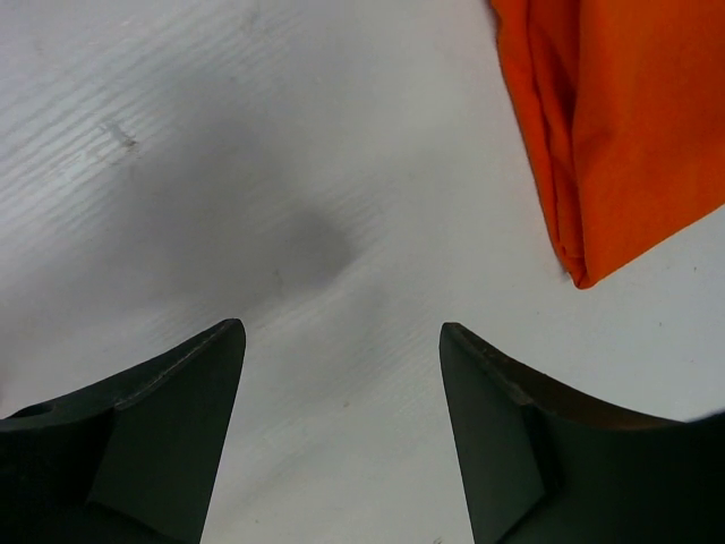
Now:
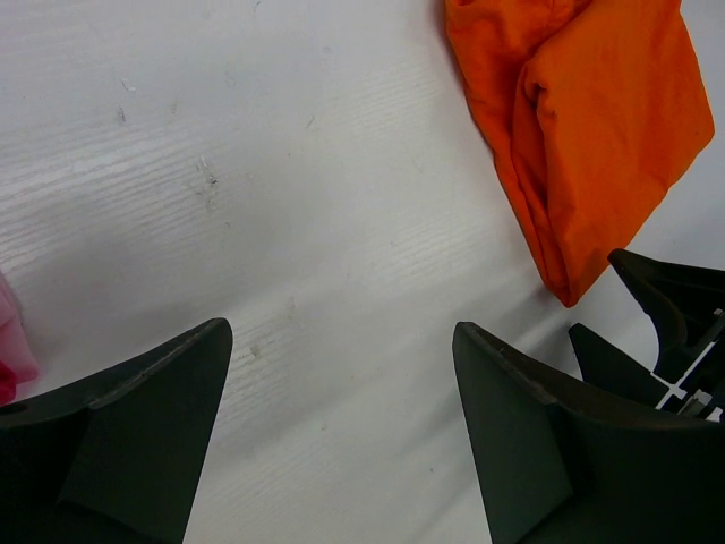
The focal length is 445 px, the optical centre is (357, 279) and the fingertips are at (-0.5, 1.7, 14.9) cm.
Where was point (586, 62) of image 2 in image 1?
out of view
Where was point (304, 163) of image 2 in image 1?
[258, 87]
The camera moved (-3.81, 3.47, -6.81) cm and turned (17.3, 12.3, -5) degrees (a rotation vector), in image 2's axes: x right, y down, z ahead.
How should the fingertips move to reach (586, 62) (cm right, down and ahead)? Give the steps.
In image 1: out of view, so can't triangulate
Depth by eye ≈ 29.2 cm
Right of the camera ≈ 15.2 cm
Down from the camera ≈ -14.4 cm
Offset = (right, down, depth) - fingertips = (15.2, -14.4, 29.2) - (-0.5, 1.7, 14.9) = (15.7, -16.1, 14.3) cm
Between the fingers? no
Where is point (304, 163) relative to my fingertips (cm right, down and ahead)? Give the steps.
In image 1: (258, 87)
Lens distortion: small
Corrected for the turn = (258, 87) rotated by (-17.3, -12.3, 5) degrees = (175, 213)
Shift in x = 175 - 304 = -129 px
Pixels from centre = 175 - 357 = -182 px
Depth = (focal length × move right - pixels from centre × move ahead) / shift = (445 × (-3.81) - (-182) × (-6.81)) / (-129) = (-1695.45 - 1239.42) / (-129) = -2934.87 / (-129) = 22.8 cm
Right of the camera = (x - centre x) × depth / focal length = (304 - 357) × 22.8 / 445 = -2.7 cm
Down from the camera = (y - centre y) × depth / focal length = (163 - 279) × 22.8 / 445 = -5.9 cm
Offset = (right, down, depth) - fingertips = (-2.7, -5.9, 22.8) - (-0.5, 1.7, 14.9) = (-2.2, -7.6, 7.9) cm
Between the fingers? no
